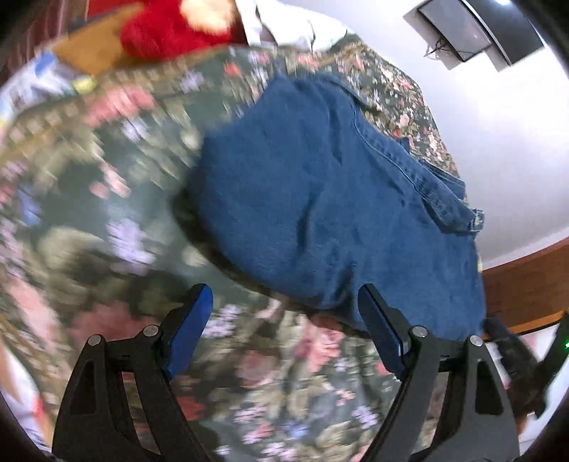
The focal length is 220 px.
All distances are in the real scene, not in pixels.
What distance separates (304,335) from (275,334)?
0.031 m

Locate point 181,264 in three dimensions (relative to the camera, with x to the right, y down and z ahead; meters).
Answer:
(-0.058, 0.020, 0.111)

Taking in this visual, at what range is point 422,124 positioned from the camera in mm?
496

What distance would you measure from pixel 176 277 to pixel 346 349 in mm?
174

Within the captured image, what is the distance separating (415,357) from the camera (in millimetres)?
56

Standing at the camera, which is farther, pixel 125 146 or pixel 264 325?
pixel 264 325

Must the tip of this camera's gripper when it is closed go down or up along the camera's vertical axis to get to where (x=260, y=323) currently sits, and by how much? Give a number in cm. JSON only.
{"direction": "down", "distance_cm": 3.6}

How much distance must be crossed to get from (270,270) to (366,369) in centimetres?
16.3

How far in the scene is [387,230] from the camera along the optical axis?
8.69 inches

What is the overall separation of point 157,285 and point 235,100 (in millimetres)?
149

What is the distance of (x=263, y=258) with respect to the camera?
0.428 feet

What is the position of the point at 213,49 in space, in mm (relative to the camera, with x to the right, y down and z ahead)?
(-83, -205, 175)

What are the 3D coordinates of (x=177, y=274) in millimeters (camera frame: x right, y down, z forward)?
(-60, 25, 109)

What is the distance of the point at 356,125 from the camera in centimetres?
21.2

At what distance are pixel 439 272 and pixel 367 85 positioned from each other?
0.390 m

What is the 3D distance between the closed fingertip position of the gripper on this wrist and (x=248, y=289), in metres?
0.030

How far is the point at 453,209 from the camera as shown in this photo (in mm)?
258

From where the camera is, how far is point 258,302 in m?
0.150

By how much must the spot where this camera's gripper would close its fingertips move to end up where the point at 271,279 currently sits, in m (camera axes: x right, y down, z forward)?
(-0.009, -0.002, 0.008)

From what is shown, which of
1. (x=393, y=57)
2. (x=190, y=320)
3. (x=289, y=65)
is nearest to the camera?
(x=190, y=320)

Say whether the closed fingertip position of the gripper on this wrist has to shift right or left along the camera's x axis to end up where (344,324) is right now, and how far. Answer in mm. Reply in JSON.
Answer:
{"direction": "right", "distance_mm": 59}

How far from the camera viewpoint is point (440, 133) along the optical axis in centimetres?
111.1

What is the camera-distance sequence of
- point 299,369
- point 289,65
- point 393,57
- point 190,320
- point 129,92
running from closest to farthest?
1. point 190,320
2. point 129,92
3. point 299,369
4. point 289,65
5. point 393,57

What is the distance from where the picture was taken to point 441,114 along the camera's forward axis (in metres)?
1.013

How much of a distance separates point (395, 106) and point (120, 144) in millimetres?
548

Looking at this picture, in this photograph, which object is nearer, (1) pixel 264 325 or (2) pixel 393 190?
(1) pixel 264 325
